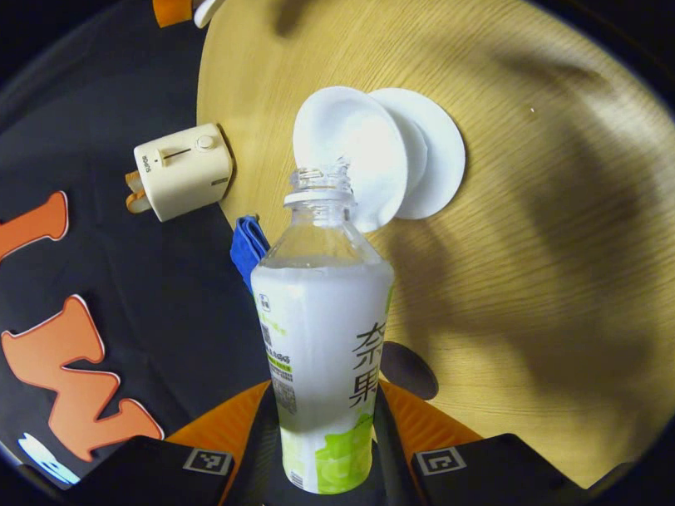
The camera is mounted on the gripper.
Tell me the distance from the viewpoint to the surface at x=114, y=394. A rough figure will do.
32 cm
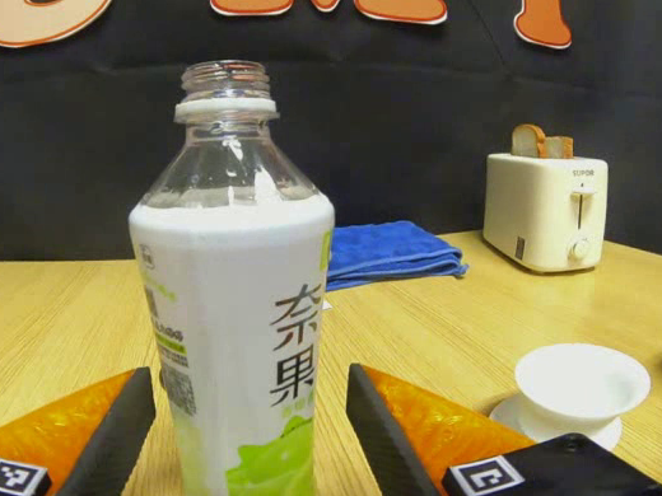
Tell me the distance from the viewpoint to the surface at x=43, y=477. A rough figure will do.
6 cm
